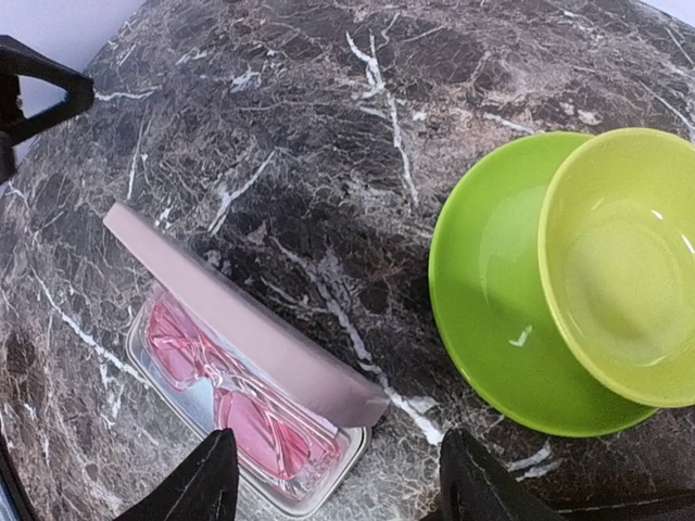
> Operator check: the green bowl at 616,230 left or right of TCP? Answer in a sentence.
For alignment with the green bowl at 616,230, the direction of travel is right.
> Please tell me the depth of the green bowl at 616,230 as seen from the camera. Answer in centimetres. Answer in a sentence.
Measured from the camera, the green bowl at 616,230 is 14.5 cm away.
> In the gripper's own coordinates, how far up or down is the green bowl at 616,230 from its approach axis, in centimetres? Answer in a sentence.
In the wrist camera image, the vertical offset of the green bowl at 616,230 from the gripper's pointing line is 3.8 cm up.
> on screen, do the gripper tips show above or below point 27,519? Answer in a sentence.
The gripper tips appear above point 27,519 in the image.
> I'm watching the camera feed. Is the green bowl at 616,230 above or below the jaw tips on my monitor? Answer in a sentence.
The green bowl at 616,230 appears above the jaw tips in the 2D image.
